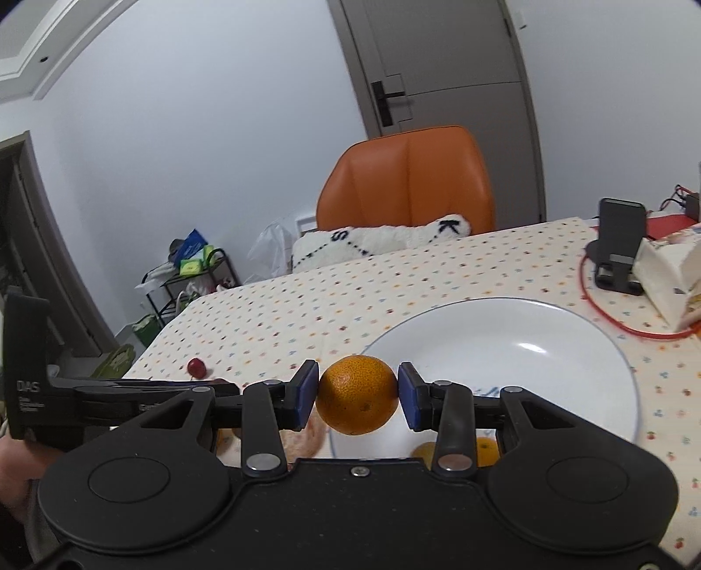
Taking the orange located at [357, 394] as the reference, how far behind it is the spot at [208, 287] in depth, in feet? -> It's 5.5 feet farther away.
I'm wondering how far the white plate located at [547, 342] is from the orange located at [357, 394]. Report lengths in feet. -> I'd say 0.6 feet.
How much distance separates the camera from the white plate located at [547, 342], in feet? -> Somewhere near 0.7 feet.
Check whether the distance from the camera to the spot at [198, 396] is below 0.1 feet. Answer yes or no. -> no
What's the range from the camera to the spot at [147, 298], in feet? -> Maybe 6.1 feet.
